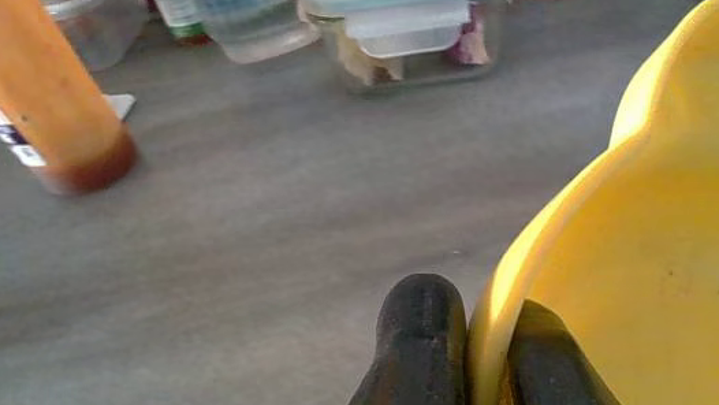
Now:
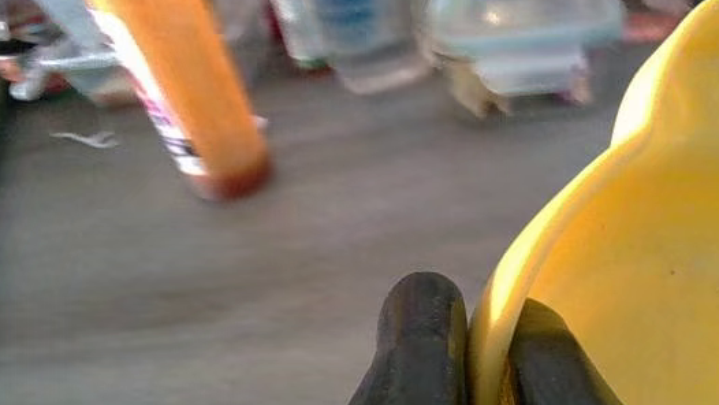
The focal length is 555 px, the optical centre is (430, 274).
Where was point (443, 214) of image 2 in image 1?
[323, 198]
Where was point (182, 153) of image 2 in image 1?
[12, 142]
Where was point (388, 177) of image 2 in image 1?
[266, 158]
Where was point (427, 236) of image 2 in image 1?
[303, 225]
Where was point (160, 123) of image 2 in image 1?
out of view
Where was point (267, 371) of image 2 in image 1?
[106, 397]
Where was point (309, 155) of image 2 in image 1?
[180, 136]
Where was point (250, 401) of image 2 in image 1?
out of view
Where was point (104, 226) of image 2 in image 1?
out of view
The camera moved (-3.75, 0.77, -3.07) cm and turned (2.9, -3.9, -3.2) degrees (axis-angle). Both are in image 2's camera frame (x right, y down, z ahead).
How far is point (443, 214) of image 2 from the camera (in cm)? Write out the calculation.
Match in image 1: (323, 198)
Lens distortion: small
With the camera's turn undone = (323, 198) rotated by (-2.9, 3.9, 3.2) degrees = (366, 222)
Parallax in x = 366 - 443 = -77 px
Pixels from centre = 366 - 430 = -64 px
Depth = (focal length * move right - pixels from centre * move ahead) / parallax = (555 * (-3.75) - (-64) * (-3.07)) / (-77) = (-2081.25 - 196.48) / (-77) = -2277.73 / (-77) = 29.6 cm
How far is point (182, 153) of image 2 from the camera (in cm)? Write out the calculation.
Match in image 1: (12, 142)
Lens distortion: small
With the camera's turn undone = (12, 142) rotated by (-2.9, 3.9, 3.2) degrees = (79, 156)
Parallax in x = 79 - 182 = -103 px
Pixels from centre = 79 - 430 = -351 px
Depth = (focal length * move right - pixels from centre * move ahead) / parallax = (555 * (-3.75) - (-351) * (-3.07)) / (-103) = (-2081.25 - 1077.57) / (-103) = -3158.82 / (-103) = 30.7 cm
